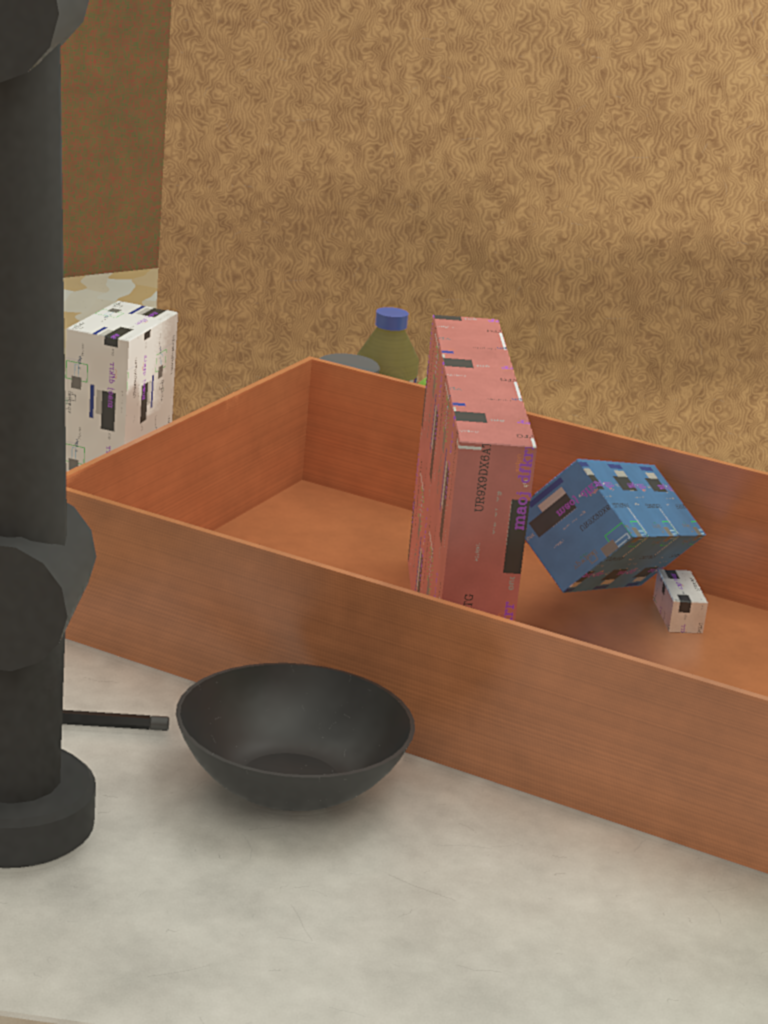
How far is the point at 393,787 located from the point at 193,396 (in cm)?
90.8

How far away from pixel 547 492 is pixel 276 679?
262 millimetres

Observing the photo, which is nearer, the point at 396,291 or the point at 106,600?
the point at 106,600

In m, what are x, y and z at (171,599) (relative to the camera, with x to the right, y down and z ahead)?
(-0.154, 0.064, 1.496)

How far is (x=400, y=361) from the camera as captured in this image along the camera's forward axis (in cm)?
190.8

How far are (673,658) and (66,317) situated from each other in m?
2.88

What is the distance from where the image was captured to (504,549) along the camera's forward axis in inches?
55.94

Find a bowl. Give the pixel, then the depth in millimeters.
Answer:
(294, 733), 1432 millimeters

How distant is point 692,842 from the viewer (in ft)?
4.44

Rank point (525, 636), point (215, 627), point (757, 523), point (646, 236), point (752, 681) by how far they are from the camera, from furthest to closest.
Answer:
point (646, 236) → point (757, 523) → point (752, 681) → point (215, 627) → point (525, 636)

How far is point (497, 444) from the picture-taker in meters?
1.39

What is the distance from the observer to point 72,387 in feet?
5.63

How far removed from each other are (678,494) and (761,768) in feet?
1.46

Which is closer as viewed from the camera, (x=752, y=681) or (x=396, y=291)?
(x=752, y=681)

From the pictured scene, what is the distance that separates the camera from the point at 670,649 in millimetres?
1626

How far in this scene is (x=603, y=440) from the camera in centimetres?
173.6

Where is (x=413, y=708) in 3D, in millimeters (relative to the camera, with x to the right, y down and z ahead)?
(20, 136, 1424)

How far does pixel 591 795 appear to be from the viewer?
1378 mm
